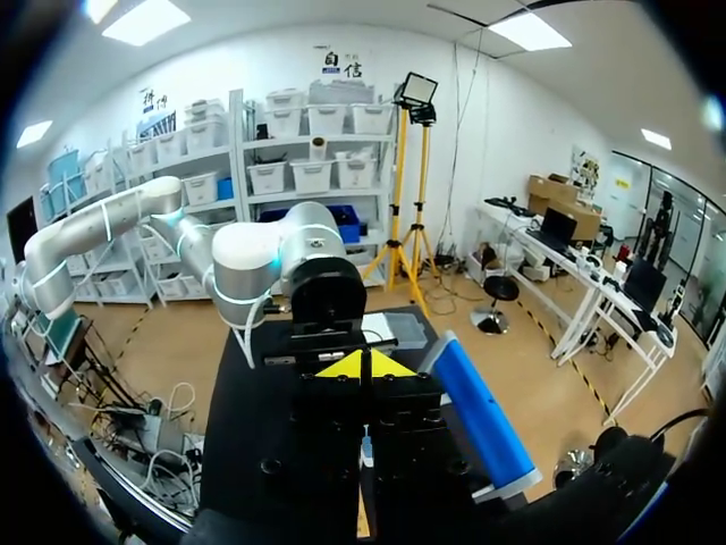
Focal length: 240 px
What is the true 3D distance from the spot at (363, 258) to the spot at (328, 176), in feet? Leave out the unit.
3.1

What is the true 3D distance from the spot at (201, 124) to the spot at (188, 256), in feet? Leave out the unit.
5.4

What is the true 3D distance from the spot at (467, 274) to the spot at (196, 249), in feet? Leave out the unit.
8.6

Find the depth of the spot at (201, 124). Measure in feet. Leave out the unit.
4.1

